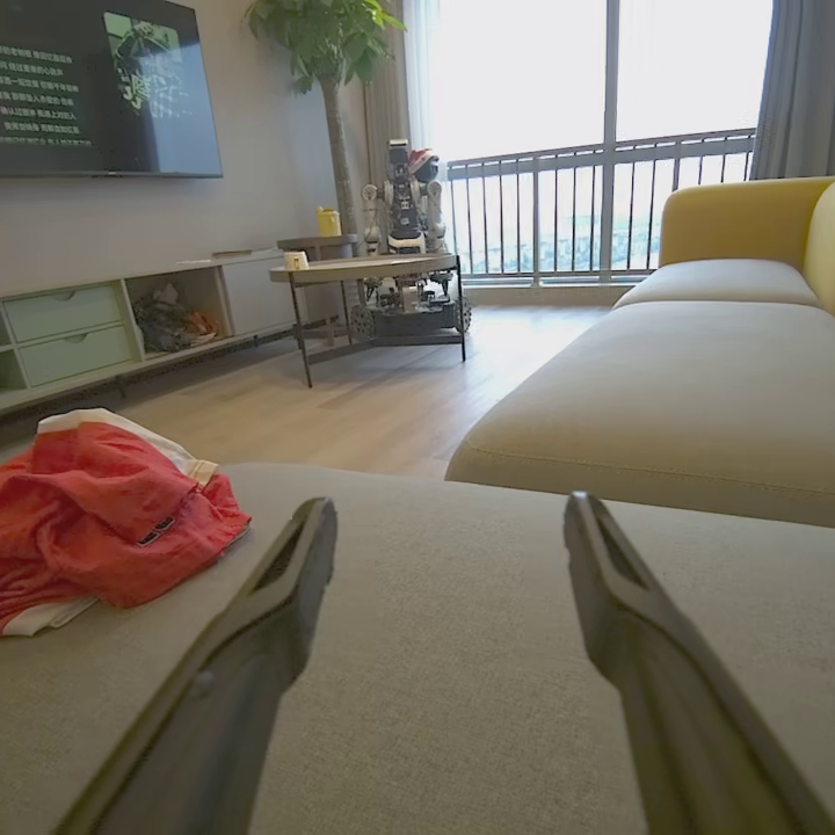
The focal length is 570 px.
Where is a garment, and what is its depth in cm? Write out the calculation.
Pixel: (87, 520)
Endpoints: (5, 464), (141, 604)
Span in the image = sqrt((141 - 5)^2 + (604 - 464)^2) = 195 px
Physical span ≈ 13.8 cm
Depth = focal length * physical span / span in the image = 570 * 13.8 / 195 = 40.3 cm
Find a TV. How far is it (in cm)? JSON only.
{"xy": [62, 79], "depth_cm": 200.2}
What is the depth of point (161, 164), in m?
2.370
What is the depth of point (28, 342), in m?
1.821
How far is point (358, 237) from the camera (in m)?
2.989
